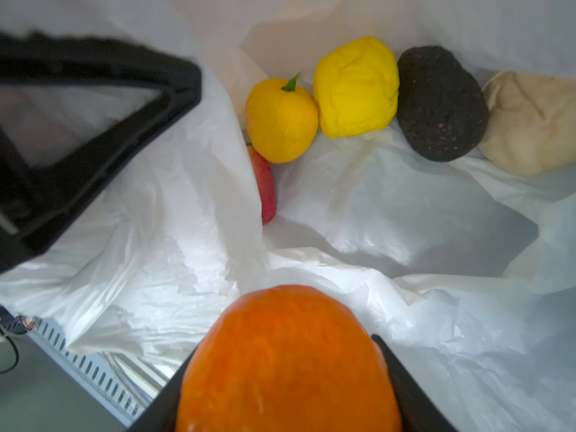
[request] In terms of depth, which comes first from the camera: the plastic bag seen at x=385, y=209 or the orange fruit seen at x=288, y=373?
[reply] orange fruit
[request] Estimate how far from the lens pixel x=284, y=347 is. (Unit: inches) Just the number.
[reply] 2.5
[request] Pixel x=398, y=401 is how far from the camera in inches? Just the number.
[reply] 2.5
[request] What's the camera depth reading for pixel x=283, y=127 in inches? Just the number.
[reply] 7.5
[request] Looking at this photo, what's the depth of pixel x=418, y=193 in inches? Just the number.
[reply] 8.7
